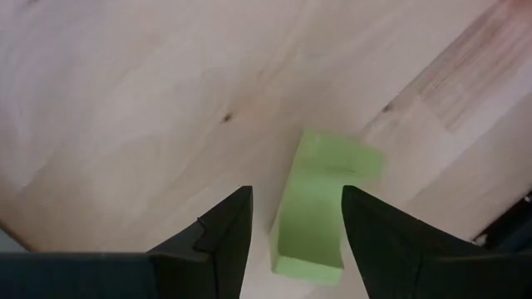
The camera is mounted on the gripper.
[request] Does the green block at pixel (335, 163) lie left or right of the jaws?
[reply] Right.
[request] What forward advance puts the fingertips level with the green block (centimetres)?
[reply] Roughly 2.3 cm.
